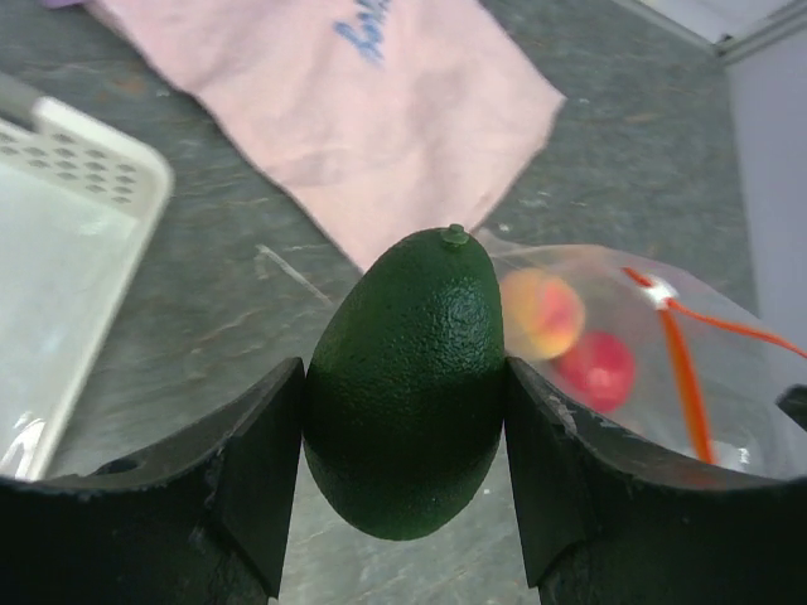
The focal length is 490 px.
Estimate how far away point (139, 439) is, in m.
0.30
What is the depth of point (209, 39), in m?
0.34
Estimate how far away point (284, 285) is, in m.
0.36
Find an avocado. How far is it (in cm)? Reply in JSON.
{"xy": [405, 410], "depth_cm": 11.8}
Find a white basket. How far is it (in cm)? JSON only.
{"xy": [85, 189], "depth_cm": 29.1}
